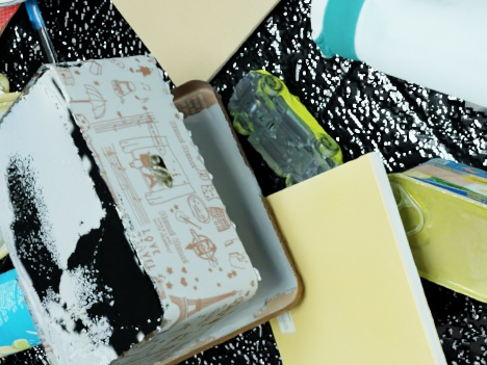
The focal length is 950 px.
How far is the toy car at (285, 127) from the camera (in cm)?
67.4
